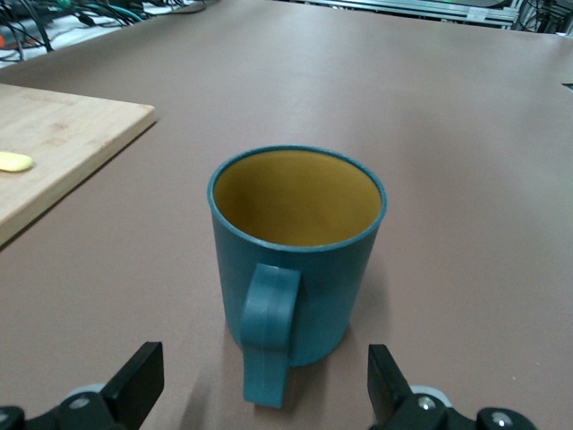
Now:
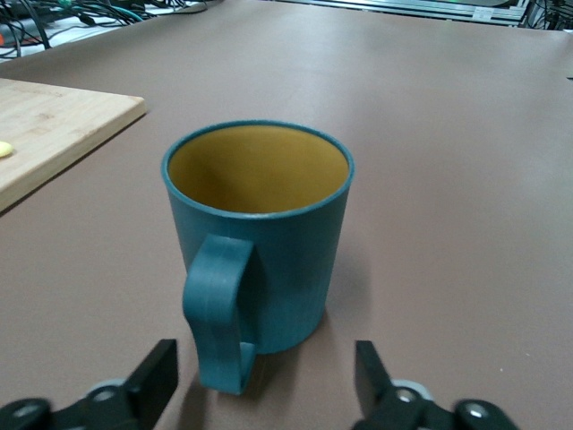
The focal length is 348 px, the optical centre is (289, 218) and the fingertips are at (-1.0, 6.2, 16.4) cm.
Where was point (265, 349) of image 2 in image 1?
[297, 362]
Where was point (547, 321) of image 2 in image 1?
[553, 329]
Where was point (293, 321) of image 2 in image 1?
[323, 336]
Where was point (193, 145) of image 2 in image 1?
[232, 171]
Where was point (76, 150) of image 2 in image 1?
[94, 162]
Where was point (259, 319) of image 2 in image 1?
[295, 336]
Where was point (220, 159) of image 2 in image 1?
[254, 183]
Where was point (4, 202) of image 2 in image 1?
[29, 215]
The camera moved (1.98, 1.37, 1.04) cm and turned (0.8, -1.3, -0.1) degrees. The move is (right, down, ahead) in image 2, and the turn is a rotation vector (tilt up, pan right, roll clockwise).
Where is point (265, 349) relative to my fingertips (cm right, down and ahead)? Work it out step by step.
In image 1: (297, 362)
Lens distortion: small
Without the rotation = (297, 362) rotated by (-0.8, 1.3, 0.1) degrees = (305, 368)
Disparity in x = 305 - 265 = 40 px
Pixels from centre = 305 - 289 = 16 px
Depth = (focal length × move right - pixels from centre × move ahead) / disparity = (348 × 1.98 - 16 × 1.04) / 40 = (689.04 - 16.64) / 40 = 672.4 / 40 = 16.8 cm
Right of the camera = (x - centre x) × depth / focal length = (265 - 289) × 16.8 / 348 = -1.2 cm
Down from the camera = (y - centre y) × depth / focal length = (349 - 218) × 16.8 / 348 = 6.3 cm
From the fingertips = (right, down, depth) - fingertips = (-1.2, 6.3, 16.8) - (-1.0, 6.2, 16.4) = (-0.2, 0.1, 0.4) cm
Between the fingers? yes
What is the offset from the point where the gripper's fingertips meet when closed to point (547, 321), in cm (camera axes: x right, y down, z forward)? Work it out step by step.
In image 1: (553, 329)
Lens distortion: small
Without the rotation = (553, 329) rotated by (-0.8, 1.3, 0.1) degrees = (567, 337)
Disparity in x = 567 - 547 = 20 px
Pixels from centre = 567 - 289 = 278 px
Depth = (focal length × move right - pixels from centre × move ahead) / disparity = (348 × 1.98 - 278 × 1.04) / 20 = (689.04 - 289.12) / 20 = 399.92 / 20 = 20.0 cm
Right of the camera ≈ 15.0 cm
Down from the camera ≈ 5.9 cm
From the fingertips = (right, down, depth) - fingertips = (15.0, 5.9, 20.0) - (-1.0, 6.2, 16.4) = (16.0, -0.3, 3.6) cm
Between the fingers? no
